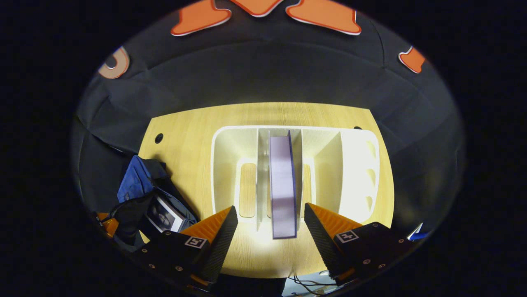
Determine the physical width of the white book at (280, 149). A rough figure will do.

It's about 1 in across.

